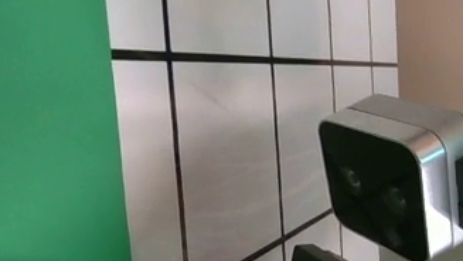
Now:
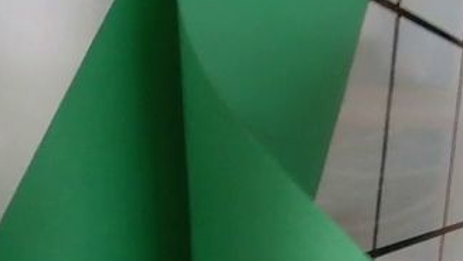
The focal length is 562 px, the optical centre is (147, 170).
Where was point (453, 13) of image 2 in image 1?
[249, 34]
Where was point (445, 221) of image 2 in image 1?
[283, 231]
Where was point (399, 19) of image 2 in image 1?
[173, 64]
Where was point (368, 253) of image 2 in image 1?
out of view
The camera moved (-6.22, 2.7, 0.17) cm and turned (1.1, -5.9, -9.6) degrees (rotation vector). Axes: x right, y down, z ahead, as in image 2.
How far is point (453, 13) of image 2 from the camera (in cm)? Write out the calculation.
Same point in image 1: (249, 34)
Lens distortion: small
Corrected for the turn = (249, 34) rotated by (-1.1, 5.9, 9.6) degrees = (330, 66)
Disparity in x = 330 - 453 = -123 px
Pixels from centre = 330 - 147 = 183 px
Depth = (focal length × move right - pixels from centre × move ahead) / disparity = (562 × (-6.22) - 183 × 0.17) / (-123) = (-3495.64 - 31.11) / (-123) = -3526.75 / (-123) = 28.7 cm
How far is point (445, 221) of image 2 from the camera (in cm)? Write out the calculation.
Same point in image 1: (283, 231)
Lens distortion: small
Corrected for the turn = (283, 231) rotated by (-1.1, 5.9, 9.6) degrees = (333, 271)
Disparity in x = 333 - 445 = -112 px
Pixels from centre = 333 - 147 = 186 px
Depth = (focal length × move right - pixels from centre × move ahead) / disparity = (562 × (-6.22) - 186 × 0.17) / (-112) = (-3495.64 - 31.62) / (-112) = -3527.26 / (-112) = 31.5 cm
